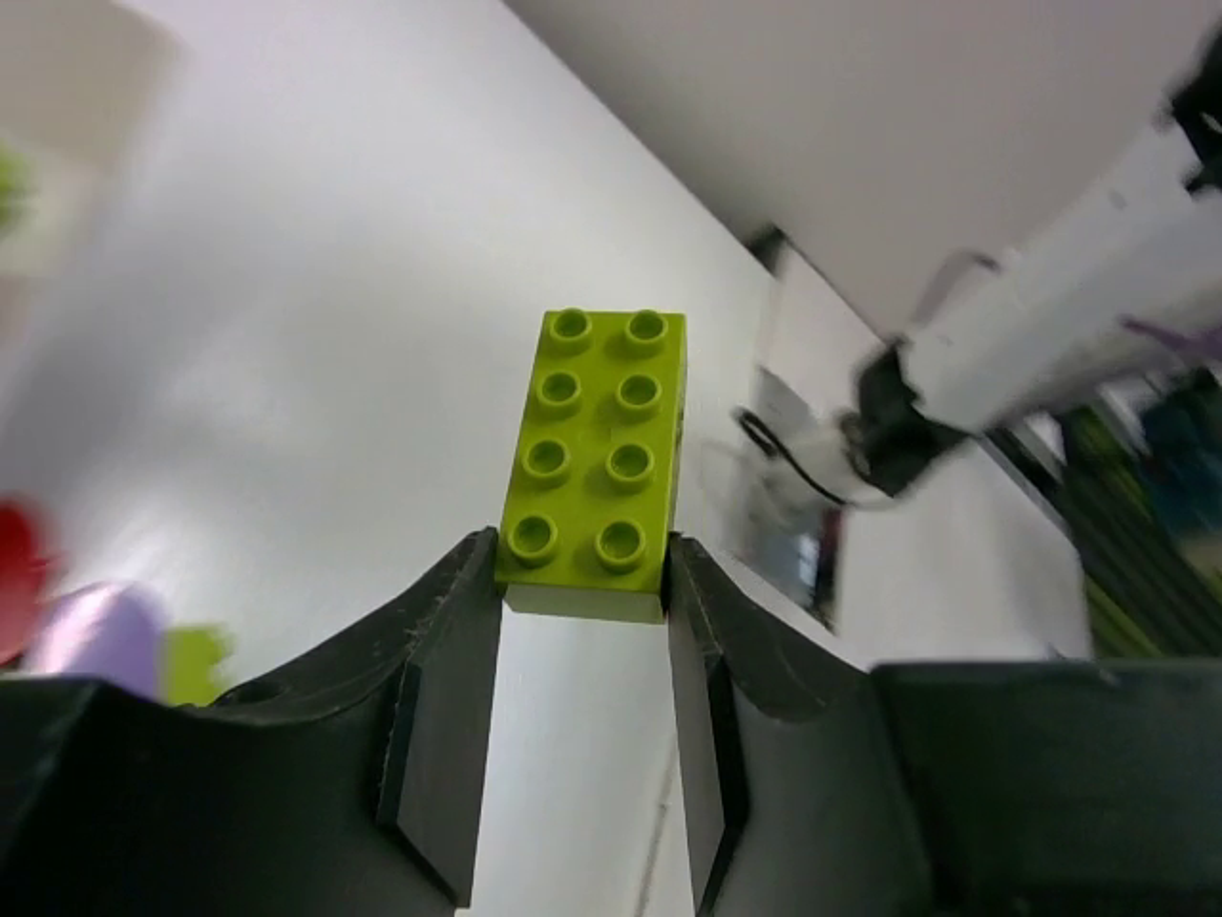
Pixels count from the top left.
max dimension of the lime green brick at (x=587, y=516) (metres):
0.06
